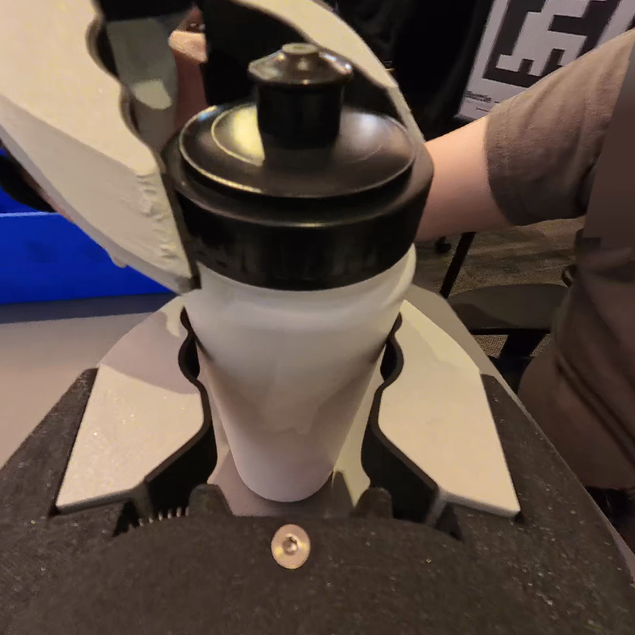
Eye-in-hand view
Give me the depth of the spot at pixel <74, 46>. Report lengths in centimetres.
6.6 cm
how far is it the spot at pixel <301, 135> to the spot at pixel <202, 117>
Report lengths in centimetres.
2.6 cm
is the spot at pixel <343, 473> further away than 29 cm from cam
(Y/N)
N
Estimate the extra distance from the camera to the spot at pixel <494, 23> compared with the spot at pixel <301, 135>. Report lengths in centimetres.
50.8 cm
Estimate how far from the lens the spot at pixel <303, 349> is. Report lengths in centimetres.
8.3 cm
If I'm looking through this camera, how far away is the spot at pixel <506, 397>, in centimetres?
8.5 cm
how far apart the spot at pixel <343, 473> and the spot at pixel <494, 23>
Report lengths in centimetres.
75.2 cm
